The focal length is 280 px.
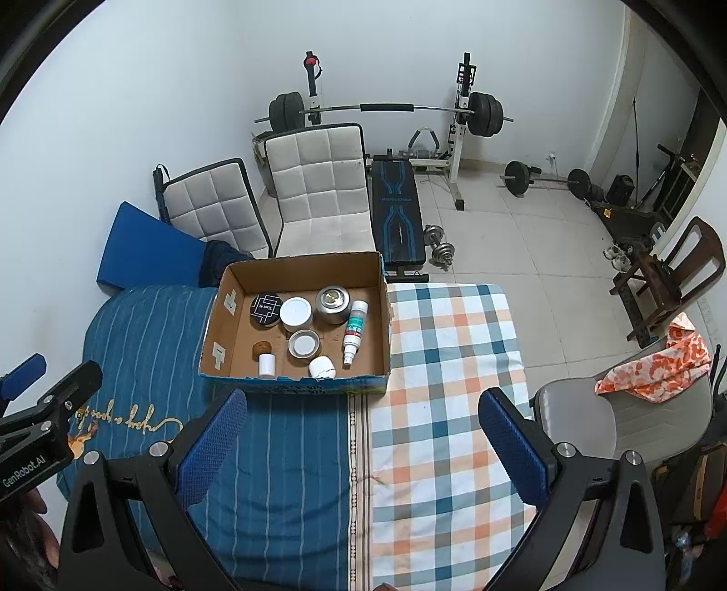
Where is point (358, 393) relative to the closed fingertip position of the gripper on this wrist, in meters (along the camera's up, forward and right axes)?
(-0.118, 0.362, -0.005)

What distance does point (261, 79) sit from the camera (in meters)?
1.32

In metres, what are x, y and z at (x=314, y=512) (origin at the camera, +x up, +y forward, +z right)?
(-0.351, 0.384, -0.079)

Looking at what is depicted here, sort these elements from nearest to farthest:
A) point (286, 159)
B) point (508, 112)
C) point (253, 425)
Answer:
point (253, 425) → point (286, 159) → point (508, 112)

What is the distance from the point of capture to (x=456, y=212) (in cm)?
178.5

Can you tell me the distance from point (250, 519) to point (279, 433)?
184mm

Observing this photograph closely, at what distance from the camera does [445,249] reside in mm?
1463

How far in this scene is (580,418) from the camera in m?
0.64

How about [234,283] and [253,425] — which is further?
[234,283]

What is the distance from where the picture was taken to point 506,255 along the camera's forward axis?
158.2cm

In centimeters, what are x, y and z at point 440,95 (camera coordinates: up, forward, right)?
(149.0, 149.0, 56.2)

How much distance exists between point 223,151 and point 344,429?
5.089ft

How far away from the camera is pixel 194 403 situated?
487 millimetres

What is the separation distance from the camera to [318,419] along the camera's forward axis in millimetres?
475

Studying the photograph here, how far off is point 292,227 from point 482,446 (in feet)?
3.57

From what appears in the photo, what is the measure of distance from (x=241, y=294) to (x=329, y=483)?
17.28 inches

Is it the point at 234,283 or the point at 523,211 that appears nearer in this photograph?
the point at 234,283

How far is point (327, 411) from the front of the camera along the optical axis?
0.48 meters

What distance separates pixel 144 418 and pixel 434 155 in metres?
2.31

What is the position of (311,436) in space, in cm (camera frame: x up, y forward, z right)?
(-22.9, 46.0, -8.9)

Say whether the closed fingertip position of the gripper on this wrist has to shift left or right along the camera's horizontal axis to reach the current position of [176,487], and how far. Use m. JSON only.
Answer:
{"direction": "left", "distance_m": 0.053}

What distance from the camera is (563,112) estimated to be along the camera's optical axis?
138.6cm

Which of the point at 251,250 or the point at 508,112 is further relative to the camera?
the point at 508,112

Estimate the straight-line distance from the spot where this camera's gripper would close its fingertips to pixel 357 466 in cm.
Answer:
38.0

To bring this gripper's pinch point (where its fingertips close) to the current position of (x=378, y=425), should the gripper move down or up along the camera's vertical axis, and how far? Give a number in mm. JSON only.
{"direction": "down", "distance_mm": 170}

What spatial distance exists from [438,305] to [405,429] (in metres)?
0.26

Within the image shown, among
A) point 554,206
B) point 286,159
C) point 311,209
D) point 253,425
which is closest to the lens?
point 253,425
